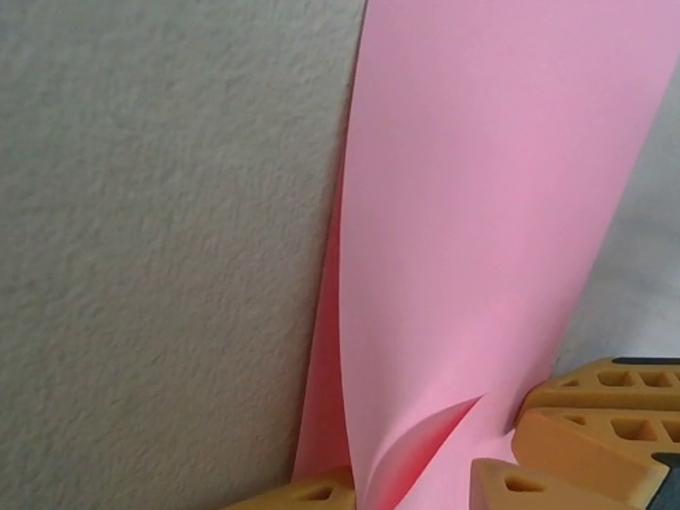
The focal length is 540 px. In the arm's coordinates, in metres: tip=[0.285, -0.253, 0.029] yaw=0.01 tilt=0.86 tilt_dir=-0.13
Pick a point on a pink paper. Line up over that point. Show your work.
Pink paper: pixel (512, 82)
Where the gripper would land: (368, 449)
Offset right in the picture ≈ 0.038 m
Offset up in the picture ≈ 0.061 m
Picture right, in the arm's axes = (cos(yaw), sin(yaw)) = (cos(0.01), sin(0.01)) = (1.000, 0.010)
Picture up, in the arm's axes = (-sin(yaw), cos(yaw)) = (-0.010, 1.000)
Move = offset right × picture right + offset up × picture up = 0.038 × (1.000, 0.010) + 0.061 × (-0.010, 1.000) = (0.037, 0.061) m
Goal = tip + move = (0.285, -0.253) + (0.037, 0.061) = (0.322, -0.192) m
Length of the move = √(0.037² + 0.061²) = 0.071 m
Lined up already (within 0.02 m)? 0.071 ≥ 0.02, so no
